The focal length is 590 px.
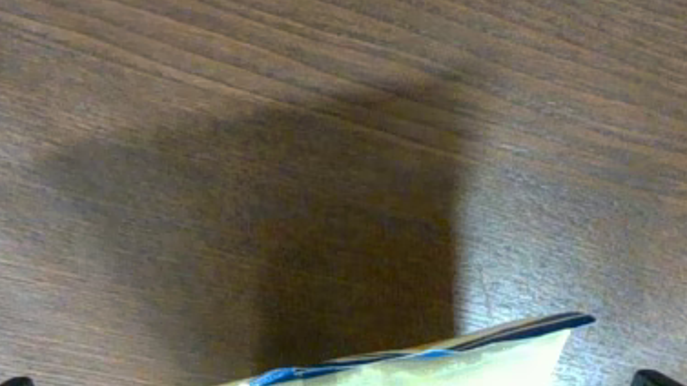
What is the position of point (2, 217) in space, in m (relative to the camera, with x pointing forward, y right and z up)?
(0.192, -0.112, -0.008)

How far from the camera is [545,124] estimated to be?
190mm

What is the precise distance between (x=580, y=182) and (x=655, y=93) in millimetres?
36

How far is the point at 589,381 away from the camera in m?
0.231

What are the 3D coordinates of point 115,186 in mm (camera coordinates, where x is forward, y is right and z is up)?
(190, -73, 2)

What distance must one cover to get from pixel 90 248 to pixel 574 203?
0.165 meters

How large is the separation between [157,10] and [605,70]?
13.7 centimetres

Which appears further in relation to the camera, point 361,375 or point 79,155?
point 79,155

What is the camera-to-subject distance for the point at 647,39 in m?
0.182

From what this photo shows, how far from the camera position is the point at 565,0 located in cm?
17.7

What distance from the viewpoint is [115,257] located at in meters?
0.199

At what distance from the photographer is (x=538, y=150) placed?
0.194 m

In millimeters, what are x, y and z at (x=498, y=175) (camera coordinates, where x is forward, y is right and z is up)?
(196, 51, 6)

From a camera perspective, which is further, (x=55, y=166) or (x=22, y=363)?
(x=22, y=363)

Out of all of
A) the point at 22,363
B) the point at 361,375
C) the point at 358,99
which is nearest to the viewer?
the point at 361,375

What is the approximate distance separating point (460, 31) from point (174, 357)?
0.151 meters

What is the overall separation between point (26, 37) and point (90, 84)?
22 millimetres

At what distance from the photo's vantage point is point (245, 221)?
0.197 metres

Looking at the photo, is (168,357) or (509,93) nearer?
(509,93)

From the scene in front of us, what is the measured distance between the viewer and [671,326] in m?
0.223

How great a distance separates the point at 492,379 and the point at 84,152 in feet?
0.458

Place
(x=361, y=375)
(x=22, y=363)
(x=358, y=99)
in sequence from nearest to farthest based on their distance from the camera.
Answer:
(x=361, y=375) → (x=358, y=99) → (x=22, y=363)

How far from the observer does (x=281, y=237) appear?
20.0 centimetres
